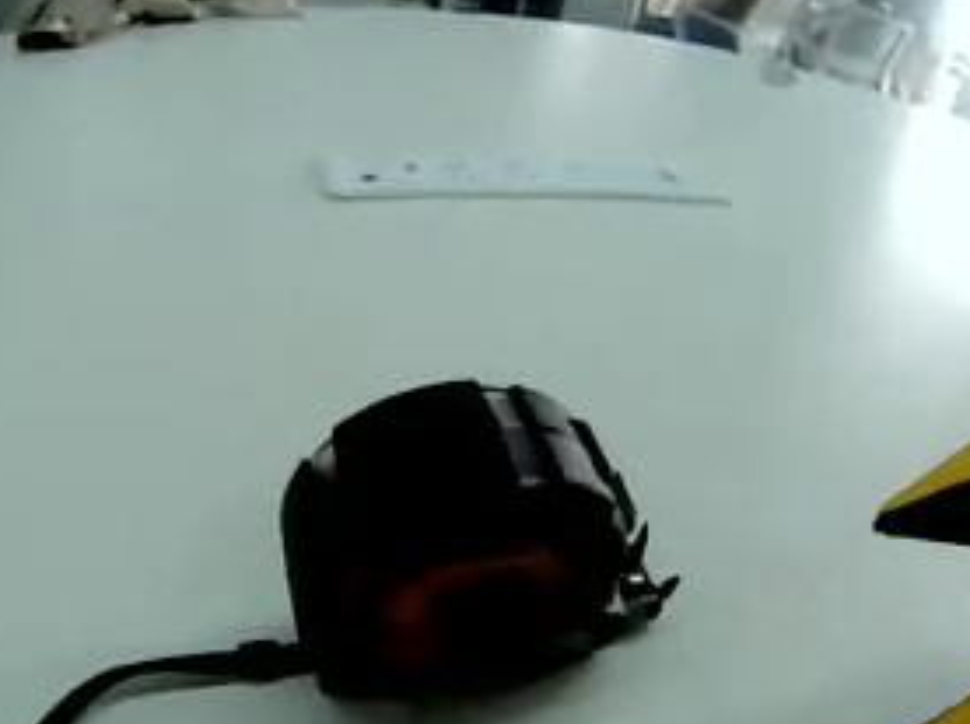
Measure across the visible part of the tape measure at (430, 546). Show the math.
Actual size: about 8.4 cm
Endpoints: (287, 582), (626, 497)
Size in pixels = sqrt((626 - 287)^2 + (582 - 497)^2) = 349 px
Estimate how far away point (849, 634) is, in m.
0.229
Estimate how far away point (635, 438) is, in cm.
29.5
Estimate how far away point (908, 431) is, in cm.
32.6
